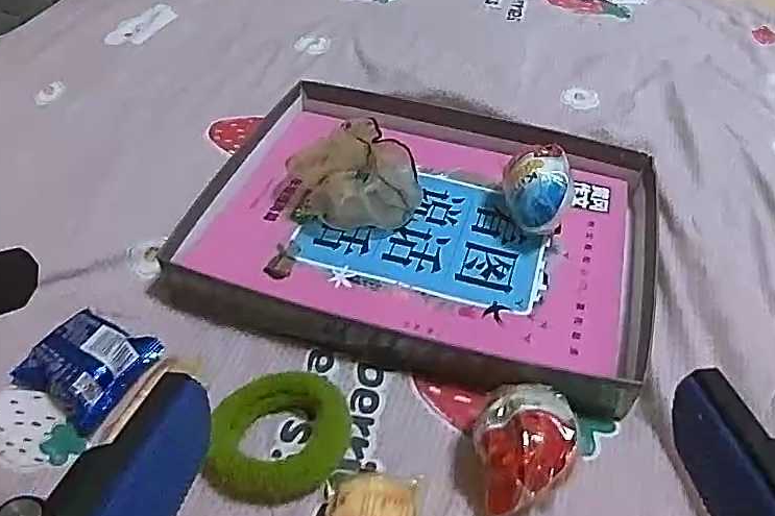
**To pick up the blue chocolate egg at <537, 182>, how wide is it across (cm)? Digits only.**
4.7

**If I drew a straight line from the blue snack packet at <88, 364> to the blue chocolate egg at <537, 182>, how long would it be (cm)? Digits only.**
30.9

